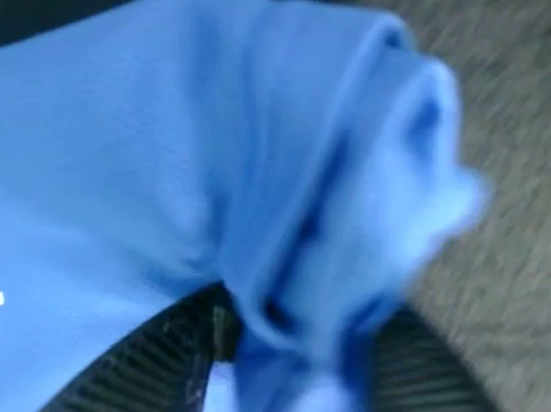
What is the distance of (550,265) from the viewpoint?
104 millimetres

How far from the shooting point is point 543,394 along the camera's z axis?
121 mm

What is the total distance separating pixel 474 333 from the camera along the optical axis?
114 millimetres

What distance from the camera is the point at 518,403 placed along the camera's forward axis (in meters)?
0.123

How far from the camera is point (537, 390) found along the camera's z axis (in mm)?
121

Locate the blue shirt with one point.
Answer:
[122, 168]
